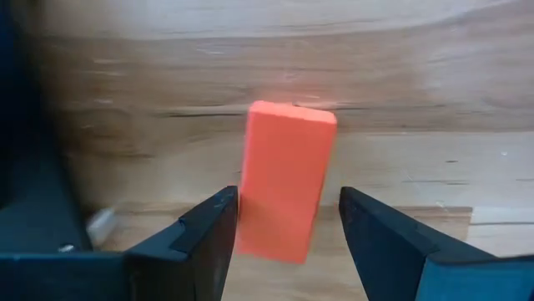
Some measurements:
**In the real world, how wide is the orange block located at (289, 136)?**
approximately 1.2 inches

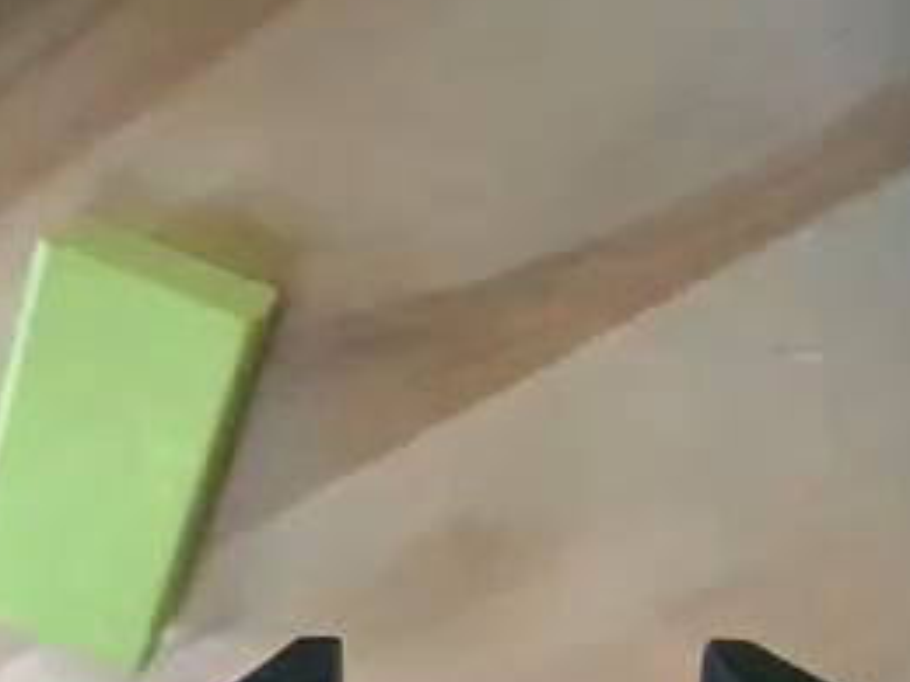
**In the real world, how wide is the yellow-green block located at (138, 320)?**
approximately 1.2 inches

